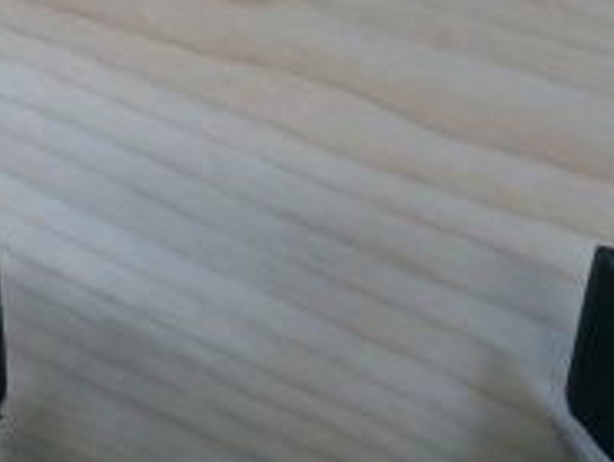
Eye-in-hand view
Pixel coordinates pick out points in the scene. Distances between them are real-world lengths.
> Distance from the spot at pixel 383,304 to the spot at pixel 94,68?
~2.7 in.
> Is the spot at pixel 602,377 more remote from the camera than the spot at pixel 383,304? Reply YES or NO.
NO.
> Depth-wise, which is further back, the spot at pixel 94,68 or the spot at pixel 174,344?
The spot at pixel 94,68.
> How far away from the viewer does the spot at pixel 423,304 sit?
~4.6 in.
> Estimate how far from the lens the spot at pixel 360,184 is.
~5.0 in.
